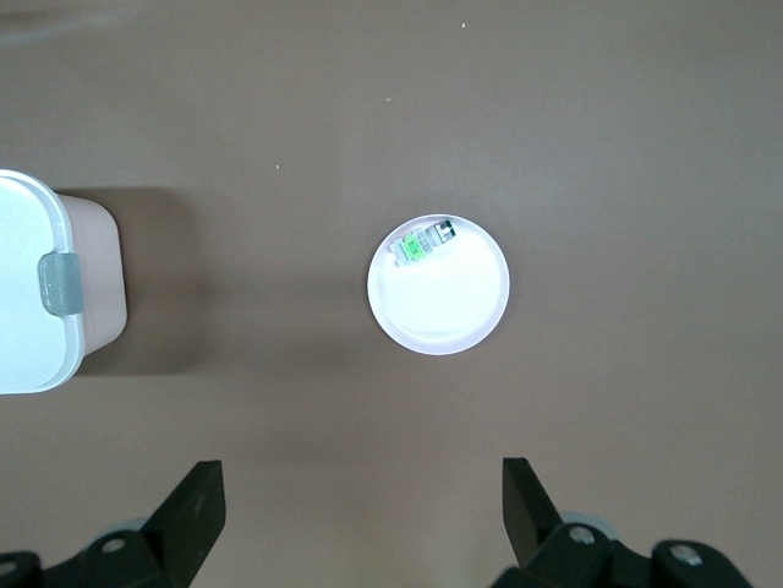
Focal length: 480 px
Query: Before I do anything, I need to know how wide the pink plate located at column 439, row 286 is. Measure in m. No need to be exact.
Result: 0.19 meters or so.
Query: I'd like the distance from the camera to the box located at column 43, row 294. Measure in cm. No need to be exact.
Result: It's about 49 centimeters away.
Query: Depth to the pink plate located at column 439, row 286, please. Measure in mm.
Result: Somewhere near 631 millimeters.
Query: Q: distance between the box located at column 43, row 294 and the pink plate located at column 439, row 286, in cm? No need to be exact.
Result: Just about 45 centimeters.
